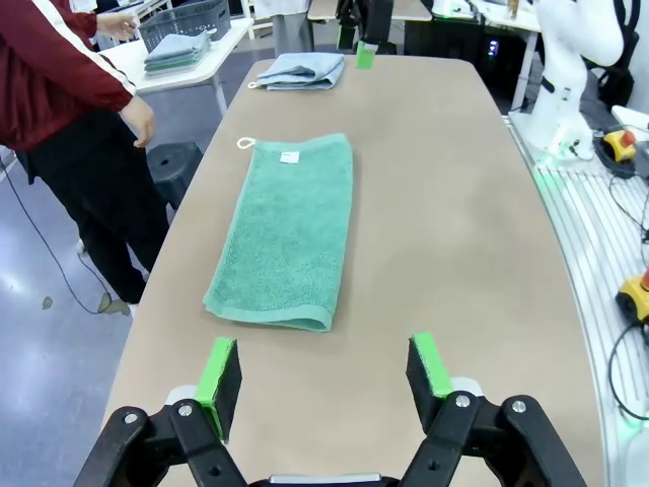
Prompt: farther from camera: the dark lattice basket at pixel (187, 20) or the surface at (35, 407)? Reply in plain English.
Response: Of the dark lattice basket at pixel (187, 20) and the surface at (35, 407), the one with the larger depth is the surface at (35, 407).

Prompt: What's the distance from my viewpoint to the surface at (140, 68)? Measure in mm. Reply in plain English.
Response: The surface at (140, 68) lies at roughly 1054 millimeters from the camera.

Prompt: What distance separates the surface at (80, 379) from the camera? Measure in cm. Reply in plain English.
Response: Looking through the camera, the surface at (80, 379) is about 128.6 centimeters away.

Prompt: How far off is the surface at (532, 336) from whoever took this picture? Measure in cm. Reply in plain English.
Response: The range from the camera to the surface at (532, 336) is 39.4 centimeters.

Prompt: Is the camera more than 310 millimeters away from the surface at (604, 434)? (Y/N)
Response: Y.

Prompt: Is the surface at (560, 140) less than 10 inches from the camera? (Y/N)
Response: N.

